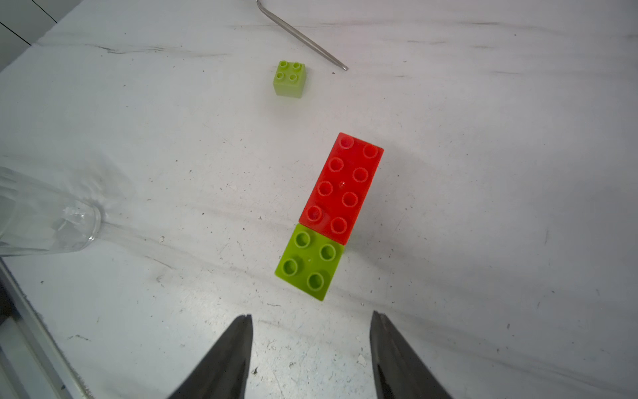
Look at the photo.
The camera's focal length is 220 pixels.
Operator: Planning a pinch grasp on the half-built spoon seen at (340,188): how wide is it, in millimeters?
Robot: 31
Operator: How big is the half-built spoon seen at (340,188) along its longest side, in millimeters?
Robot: 93
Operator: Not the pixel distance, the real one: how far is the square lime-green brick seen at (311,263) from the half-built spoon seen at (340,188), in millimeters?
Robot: 46
